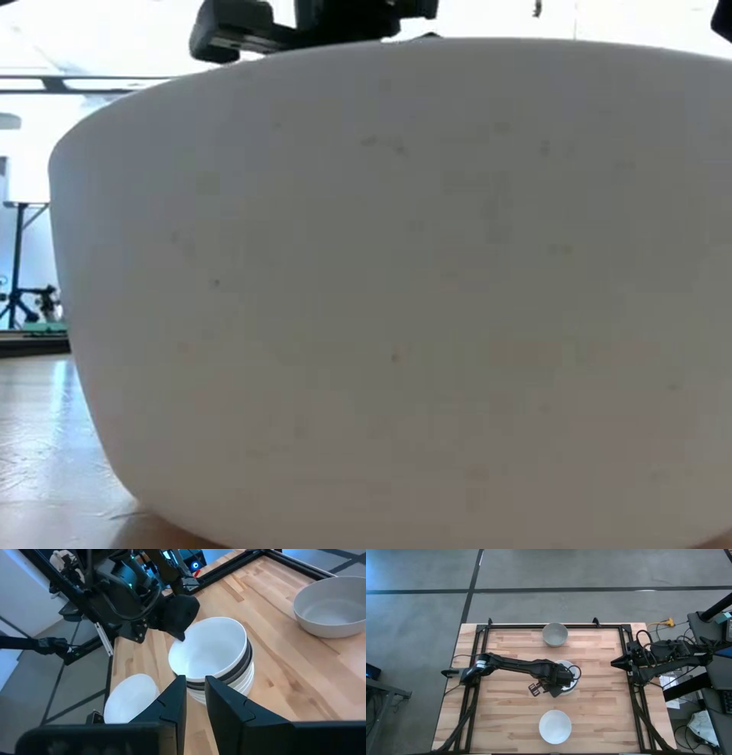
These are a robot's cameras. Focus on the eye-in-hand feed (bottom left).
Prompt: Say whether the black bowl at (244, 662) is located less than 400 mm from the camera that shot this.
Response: Yes.

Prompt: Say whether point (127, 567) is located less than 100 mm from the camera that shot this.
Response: No.

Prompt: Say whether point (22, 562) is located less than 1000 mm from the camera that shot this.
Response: No.

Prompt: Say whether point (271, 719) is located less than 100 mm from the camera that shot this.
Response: Yes.

